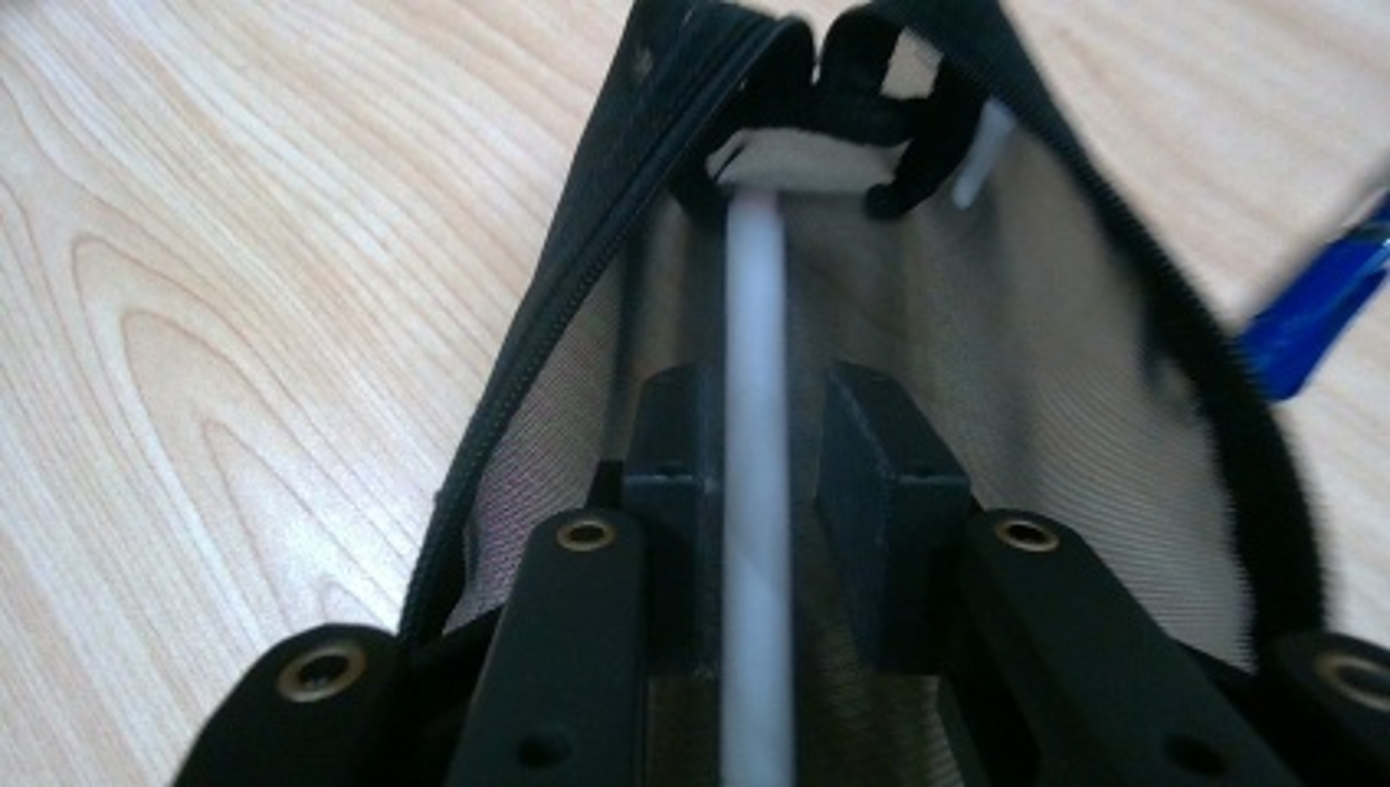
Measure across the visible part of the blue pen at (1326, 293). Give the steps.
Physical span ≈ 1.3 cm
Edge pixels: (1301, 273), (1353, 314)
Apparent span = √((1353 − 1301)² + (314 − 273)²) = 66 px
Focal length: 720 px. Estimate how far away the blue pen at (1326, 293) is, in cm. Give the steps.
Distance = focal length × physical span / apparent span = 720 × 1.3 / 66 = 14.2 cm
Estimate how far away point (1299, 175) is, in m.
0.171
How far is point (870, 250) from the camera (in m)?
0.167
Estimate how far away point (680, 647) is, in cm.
7.8
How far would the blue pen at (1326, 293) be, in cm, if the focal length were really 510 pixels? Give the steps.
Distance = focal length × physical span / apparent span = 510 × 1.3 / 66 = 10.0 cm
